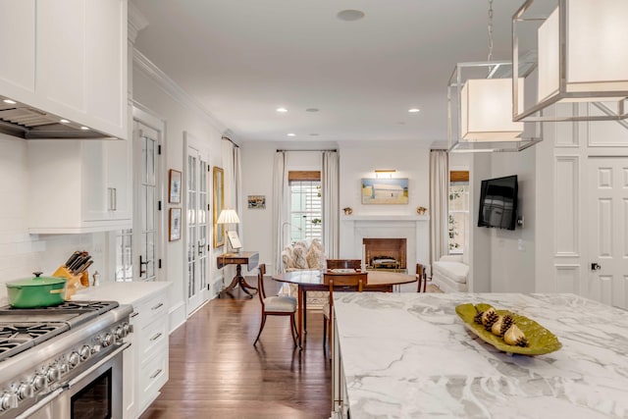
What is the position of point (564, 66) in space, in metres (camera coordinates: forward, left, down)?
(1.17, -0.66, -0.38)

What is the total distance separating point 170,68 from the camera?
4375mm

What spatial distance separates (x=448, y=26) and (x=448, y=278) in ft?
15.3

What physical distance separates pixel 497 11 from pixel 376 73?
5.06ft

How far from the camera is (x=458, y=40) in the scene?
3.68 meters

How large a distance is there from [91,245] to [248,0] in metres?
2.01

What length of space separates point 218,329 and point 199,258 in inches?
55.9

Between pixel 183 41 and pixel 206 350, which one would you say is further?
pixel 206 350

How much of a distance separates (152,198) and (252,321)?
200cm

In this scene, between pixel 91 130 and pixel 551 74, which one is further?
pixel 91 130

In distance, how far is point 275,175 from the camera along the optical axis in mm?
9180

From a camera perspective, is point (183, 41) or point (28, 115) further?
point (183, 41)

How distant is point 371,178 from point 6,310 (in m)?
7.41

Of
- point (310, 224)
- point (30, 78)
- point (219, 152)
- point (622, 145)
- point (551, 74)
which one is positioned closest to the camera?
point (551, 74)

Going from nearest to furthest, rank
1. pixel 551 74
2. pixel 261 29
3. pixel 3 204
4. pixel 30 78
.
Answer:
pixel 551 74 → pixel 30 78 → pixel 3 204 → pixel 261 29

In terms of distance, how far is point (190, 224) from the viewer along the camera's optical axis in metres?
5.87

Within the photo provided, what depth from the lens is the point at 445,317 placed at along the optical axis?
2074mm

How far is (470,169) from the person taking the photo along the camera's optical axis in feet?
18.9

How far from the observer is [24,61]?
1.76 m

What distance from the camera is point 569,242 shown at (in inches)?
164

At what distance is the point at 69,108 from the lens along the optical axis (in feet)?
6.75

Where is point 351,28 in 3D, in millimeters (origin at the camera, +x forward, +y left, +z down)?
(3424, -292, -1398)

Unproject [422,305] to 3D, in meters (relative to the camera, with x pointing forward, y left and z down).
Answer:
(2.33, -0.57, 0.51)
